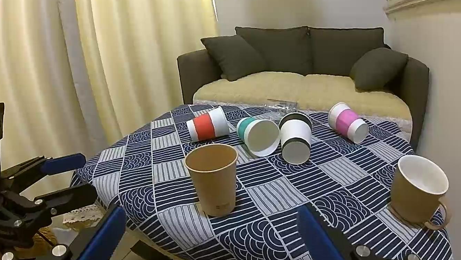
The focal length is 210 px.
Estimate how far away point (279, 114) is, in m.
0.491
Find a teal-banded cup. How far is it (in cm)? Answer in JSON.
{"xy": [259, 134], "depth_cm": 40.2}
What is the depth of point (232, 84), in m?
1.106
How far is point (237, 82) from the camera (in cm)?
112.6
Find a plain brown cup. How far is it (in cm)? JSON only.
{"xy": [211, 164], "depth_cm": 30.5}
